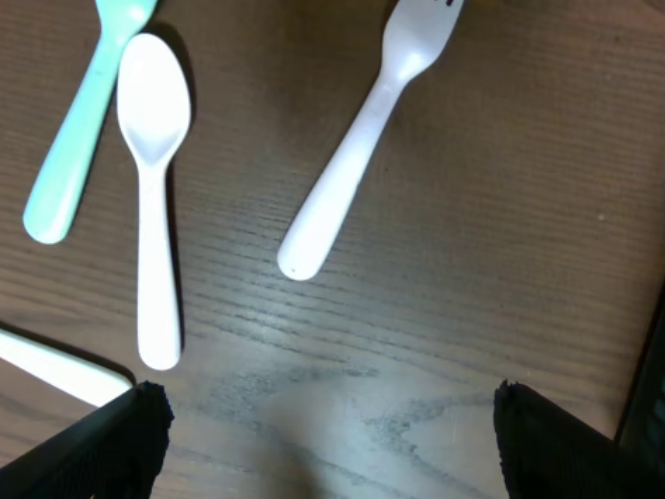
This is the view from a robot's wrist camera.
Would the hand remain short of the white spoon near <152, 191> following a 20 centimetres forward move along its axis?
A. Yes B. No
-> B
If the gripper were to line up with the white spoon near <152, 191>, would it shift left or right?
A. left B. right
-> A
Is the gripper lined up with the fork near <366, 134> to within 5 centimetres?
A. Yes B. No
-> A
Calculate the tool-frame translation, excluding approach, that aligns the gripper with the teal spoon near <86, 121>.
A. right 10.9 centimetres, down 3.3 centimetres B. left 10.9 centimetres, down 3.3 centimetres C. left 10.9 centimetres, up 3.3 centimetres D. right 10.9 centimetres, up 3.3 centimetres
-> C
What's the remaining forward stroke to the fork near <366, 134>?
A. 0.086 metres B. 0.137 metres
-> B
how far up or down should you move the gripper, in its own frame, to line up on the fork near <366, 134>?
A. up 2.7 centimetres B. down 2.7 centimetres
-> A
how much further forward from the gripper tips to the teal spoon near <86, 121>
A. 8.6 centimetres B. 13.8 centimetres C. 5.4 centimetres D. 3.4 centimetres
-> B
